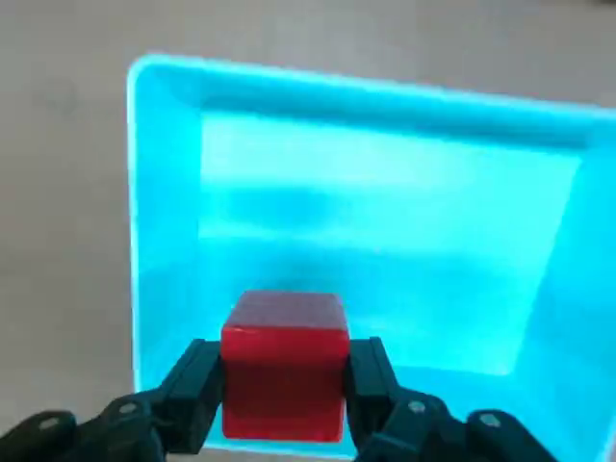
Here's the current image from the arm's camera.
From this vantage point, how far off is the red block at (x=285, y=363)? Tell me briefly.
125 millimetres from the camera.
Check whether the width of the red block at (x=285, y=363) is under 98 millimetres.
Yes.
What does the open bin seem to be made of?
Smooth plastic
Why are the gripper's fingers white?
The gripper's fingers are black, not white.
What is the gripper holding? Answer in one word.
Block
